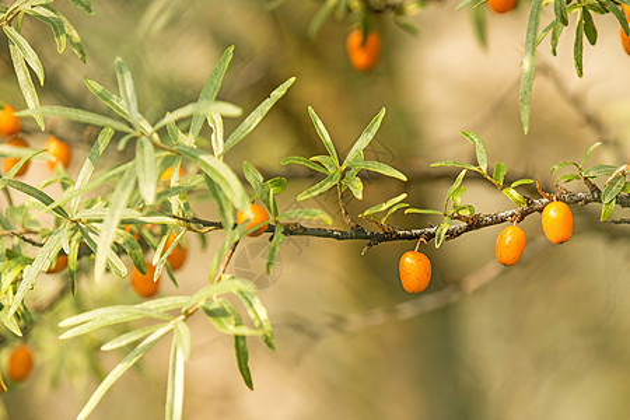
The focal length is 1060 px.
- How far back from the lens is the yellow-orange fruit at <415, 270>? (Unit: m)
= 0.25
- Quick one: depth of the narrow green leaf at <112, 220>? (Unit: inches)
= 8
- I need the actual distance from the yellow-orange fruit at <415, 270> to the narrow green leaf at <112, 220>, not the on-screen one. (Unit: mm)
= 78
